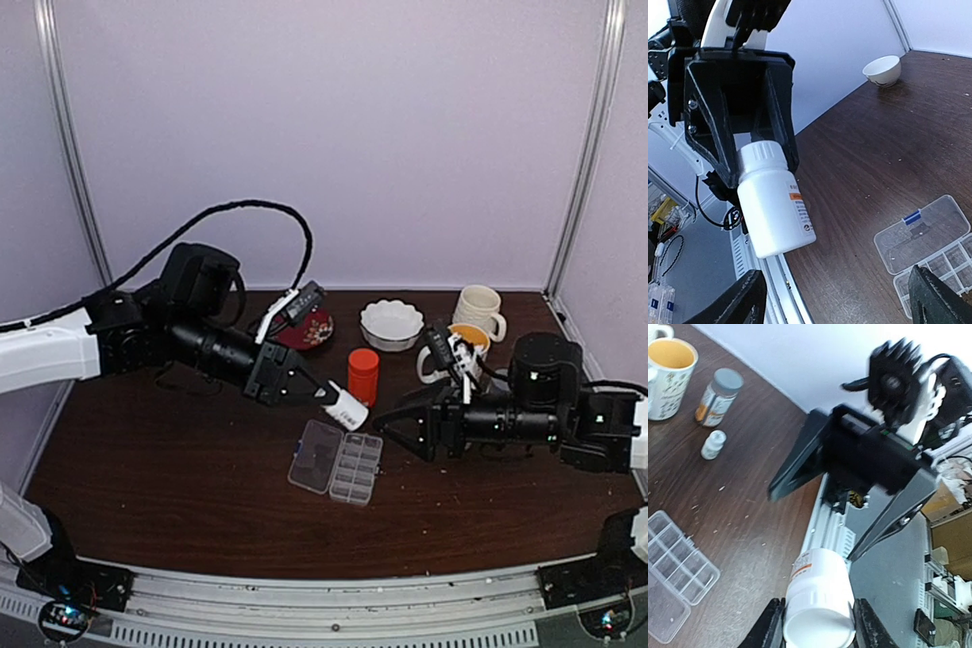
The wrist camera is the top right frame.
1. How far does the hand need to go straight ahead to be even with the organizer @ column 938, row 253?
0.133 m
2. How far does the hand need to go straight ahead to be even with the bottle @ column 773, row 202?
0.023 m
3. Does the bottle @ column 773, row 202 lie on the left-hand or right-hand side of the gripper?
Left
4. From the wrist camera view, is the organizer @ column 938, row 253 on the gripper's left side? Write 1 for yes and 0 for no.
0
